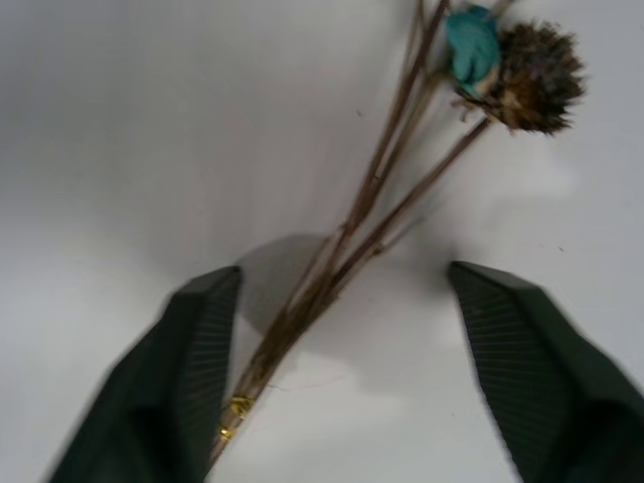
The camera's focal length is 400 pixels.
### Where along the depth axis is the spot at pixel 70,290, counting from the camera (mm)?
105

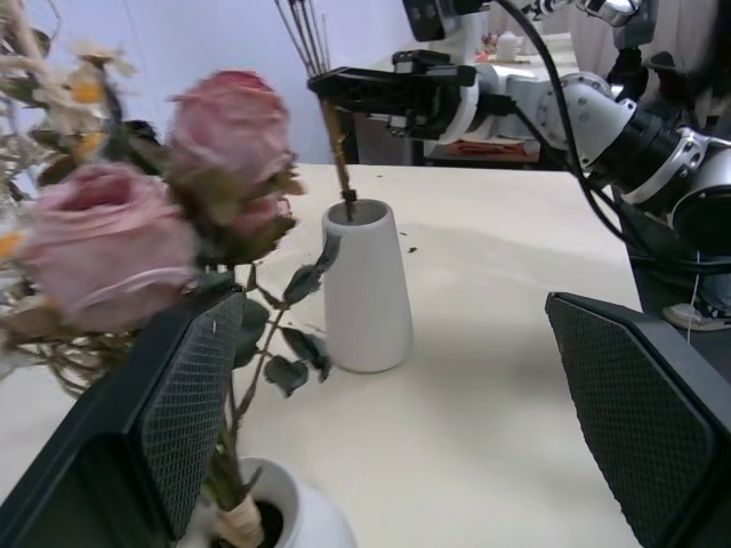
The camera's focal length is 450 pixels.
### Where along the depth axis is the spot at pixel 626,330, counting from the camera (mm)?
75

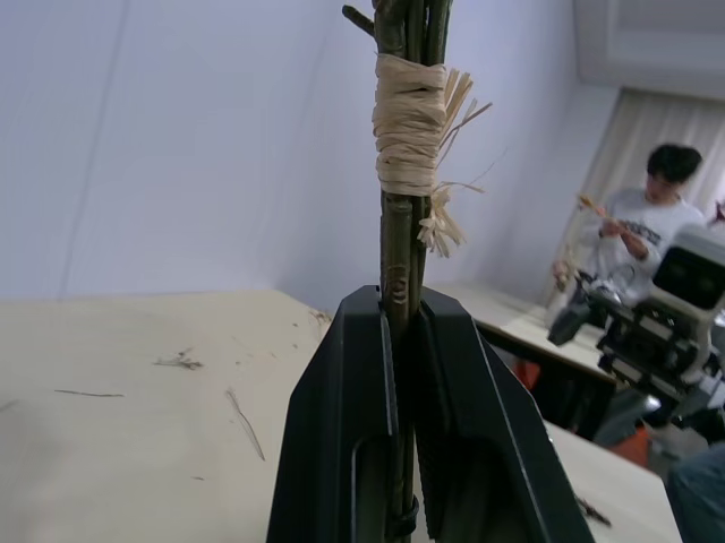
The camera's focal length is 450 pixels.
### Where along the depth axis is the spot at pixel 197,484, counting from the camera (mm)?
335

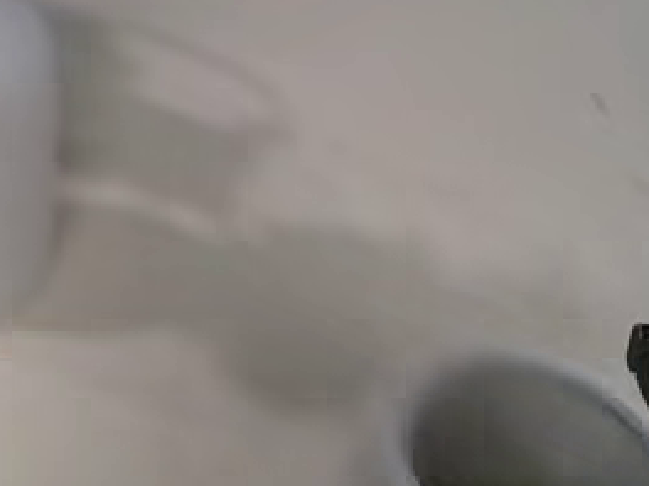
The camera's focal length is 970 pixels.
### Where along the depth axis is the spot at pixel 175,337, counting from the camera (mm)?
349

